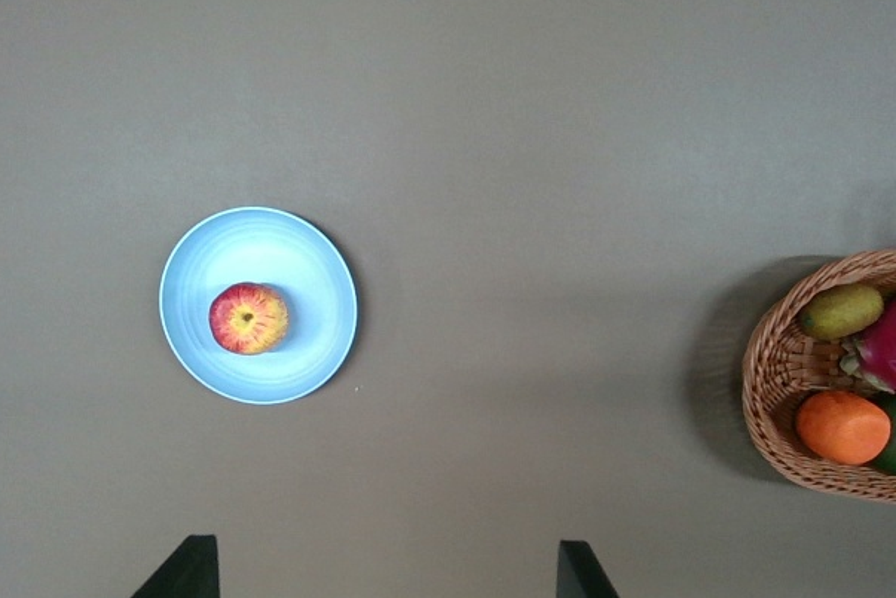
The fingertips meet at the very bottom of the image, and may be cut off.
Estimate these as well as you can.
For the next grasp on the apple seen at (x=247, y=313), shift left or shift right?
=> left
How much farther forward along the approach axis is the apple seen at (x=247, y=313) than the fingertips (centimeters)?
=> 38.1 cm
